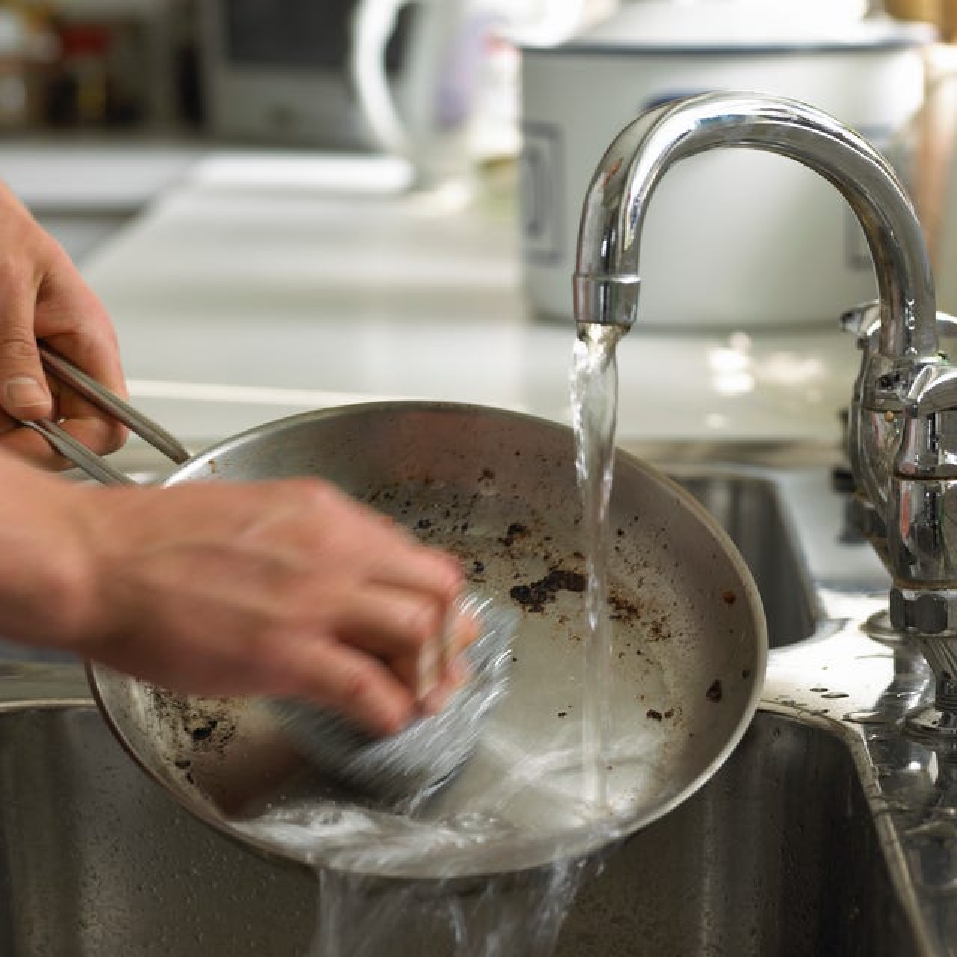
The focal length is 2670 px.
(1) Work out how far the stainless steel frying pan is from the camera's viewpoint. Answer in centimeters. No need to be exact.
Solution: 110 cm
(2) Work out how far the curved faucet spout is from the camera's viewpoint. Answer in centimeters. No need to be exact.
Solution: 101 cm
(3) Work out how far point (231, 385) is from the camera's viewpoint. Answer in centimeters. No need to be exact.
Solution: 158 cm
